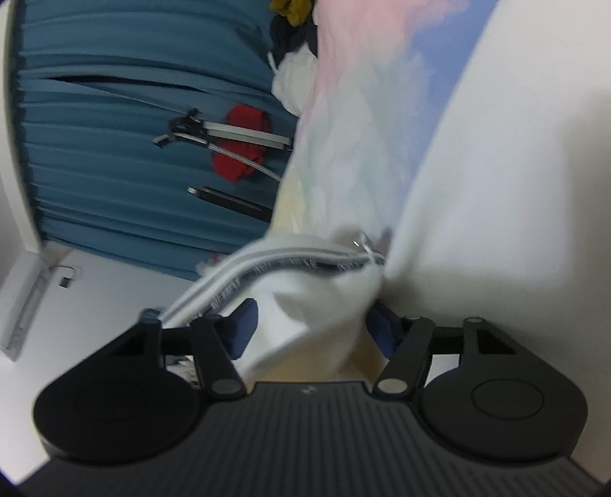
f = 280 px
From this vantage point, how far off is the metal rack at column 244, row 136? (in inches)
Depth: 47.3 in.
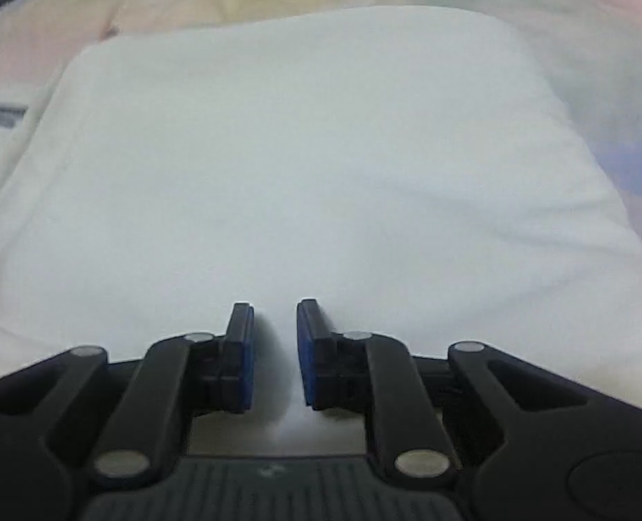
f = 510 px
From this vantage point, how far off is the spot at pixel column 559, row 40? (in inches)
Depth: 12.8 in.
